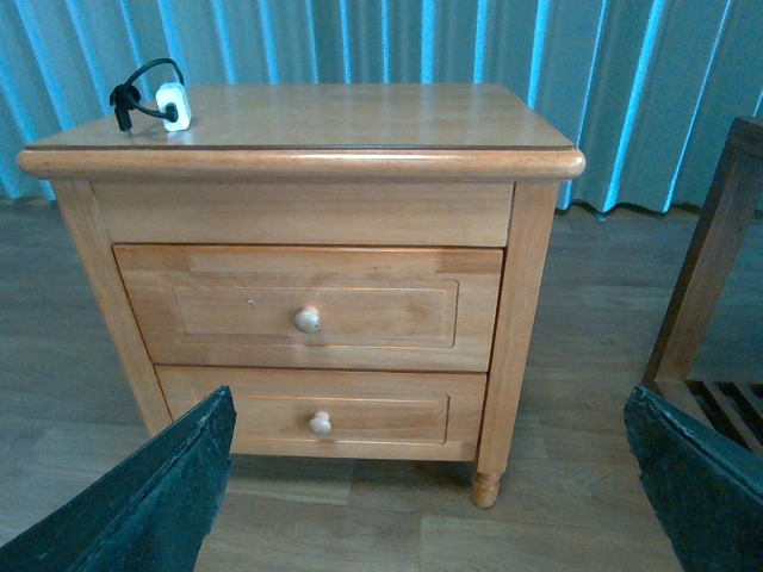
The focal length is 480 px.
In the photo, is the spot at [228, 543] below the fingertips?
Yes.
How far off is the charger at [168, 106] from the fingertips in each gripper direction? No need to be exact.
Travel 20 centimetres left, 0 centimetres up and 38 centimetres forward.
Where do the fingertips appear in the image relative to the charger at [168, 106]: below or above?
The fingertips appear below the charger at [168, 106] in the image.
